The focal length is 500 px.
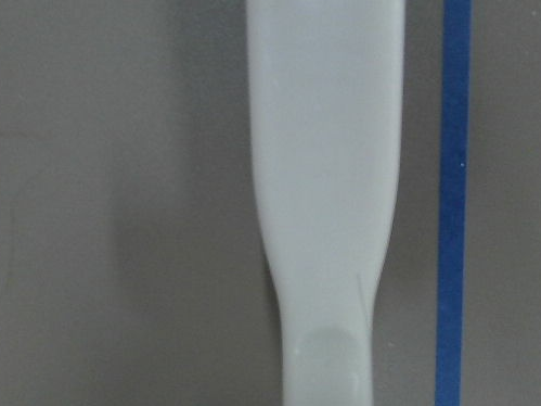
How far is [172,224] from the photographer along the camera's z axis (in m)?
0.192

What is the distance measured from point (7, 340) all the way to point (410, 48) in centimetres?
19.1

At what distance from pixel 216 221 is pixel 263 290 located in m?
0.032

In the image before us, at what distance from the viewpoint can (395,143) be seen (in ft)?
0.478

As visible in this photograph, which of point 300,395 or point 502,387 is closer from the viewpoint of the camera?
point 300,395

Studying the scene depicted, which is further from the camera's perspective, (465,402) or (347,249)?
(465,402)

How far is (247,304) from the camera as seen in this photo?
0.194 metres

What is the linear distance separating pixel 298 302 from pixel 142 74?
104 millimetres

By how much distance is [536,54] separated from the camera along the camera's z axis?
7.26 inches

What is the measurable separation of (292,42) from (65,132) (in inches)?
3.92

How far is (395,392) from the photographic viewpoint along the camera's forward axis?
196 mm

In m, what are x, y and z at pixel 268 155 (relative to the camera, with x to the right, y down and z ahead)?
(-0.001, -0.013, 0.141)

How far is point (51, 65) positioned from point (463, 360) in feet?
0.634

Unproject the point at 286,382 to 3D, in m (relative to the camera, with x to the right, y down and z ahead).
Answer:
(0.005, 0.052, 0.142)

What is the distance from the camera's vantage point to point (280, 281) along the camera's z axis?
0.143 m

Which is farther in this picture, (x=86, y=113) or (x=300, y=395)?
(x=86, y=113)

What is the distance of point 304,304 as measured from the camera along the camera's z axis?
0.141 metres

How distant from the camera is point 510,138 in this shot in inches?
7.37

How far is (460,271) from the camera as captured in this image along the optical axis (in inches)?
7.54

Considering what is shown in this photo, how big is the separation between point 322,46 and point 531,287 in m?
0.128

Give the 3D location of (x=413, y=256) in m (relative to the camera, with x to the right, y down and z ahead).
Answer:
(0.055, 0.021, 0.191)
